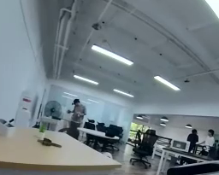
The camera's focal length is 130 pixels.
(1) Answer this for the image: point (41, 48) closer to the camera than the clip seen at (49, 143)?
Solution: no
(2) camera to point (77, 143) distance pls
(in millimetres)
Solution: around 1071 mm
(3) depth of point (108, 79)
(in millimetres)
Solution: around 5926 mm
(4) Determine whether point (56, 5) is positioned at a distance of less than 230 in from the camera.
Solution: yes
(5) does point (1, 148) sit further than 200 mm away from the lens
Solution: yes
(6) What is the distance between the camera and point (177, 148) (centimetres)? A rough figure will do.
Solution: around 265 cm
